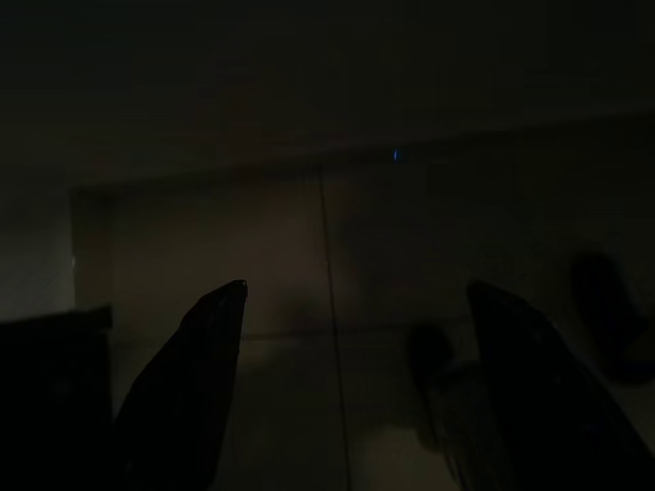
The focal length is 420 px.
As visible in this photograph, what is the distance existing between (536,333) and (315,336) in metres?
0.565

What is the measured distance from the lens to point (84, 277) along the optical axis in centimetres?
63.7

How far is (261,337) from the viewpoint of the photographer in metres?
0.645

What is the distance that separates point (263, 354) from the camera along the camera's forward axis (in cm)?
63.8

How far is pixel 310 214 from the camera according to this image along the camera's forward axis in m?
0.658

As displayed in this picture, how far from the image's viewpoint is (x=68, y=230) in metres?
0.614

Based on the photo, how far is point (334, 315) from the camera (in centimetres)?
63.1

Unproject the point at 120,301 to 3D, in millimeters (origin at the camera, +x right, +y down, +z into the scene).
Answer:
(-350, 96, 695)

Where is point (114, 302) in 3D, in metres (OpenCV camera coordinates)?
(-0.360, 0.098, 0.693)

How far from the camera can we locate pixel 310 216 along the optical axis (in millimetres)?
657

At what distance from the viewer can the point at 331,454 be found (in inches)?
23.79

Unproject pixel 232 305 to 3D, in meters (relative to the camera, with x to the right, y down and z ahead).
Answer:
(-0.024, 0.015, 0.102)

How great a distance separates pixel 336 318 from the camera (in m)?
0.630

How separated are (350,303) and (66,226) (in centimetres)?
43.4
